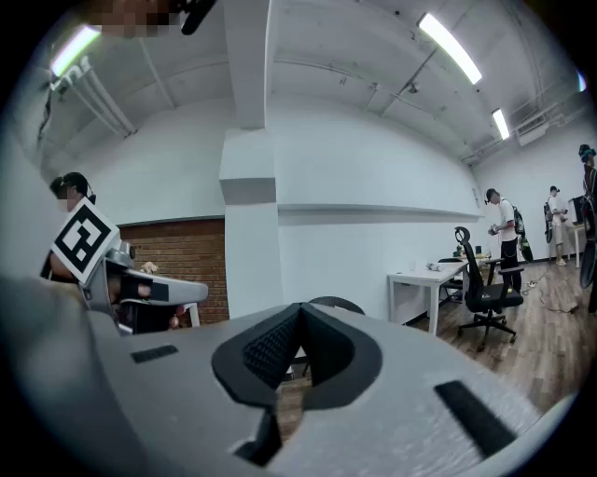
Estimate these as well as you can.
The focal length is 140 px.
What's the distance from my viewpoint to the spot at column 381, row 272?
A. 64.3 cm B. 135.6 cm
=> B. 135.6 cm
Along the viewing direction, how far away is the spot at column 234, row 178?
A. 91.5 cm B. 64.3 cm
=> A. 91.5 cm
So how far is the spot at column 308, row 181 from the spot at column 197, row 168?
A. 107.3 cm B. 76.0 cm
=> A. 107.3 cm
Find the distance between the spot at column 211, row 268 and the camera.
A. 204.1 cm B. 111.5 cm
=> B. 111.5 cm
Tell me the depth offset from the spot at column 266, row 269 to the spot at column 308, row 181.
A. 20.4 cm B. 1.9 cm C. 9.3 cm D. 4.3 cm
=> A. 20.4 cm
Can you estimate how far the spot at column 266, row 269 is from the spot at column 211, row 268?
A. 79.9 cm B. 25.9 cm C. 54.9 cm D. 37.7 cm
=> C. 54.9 cm
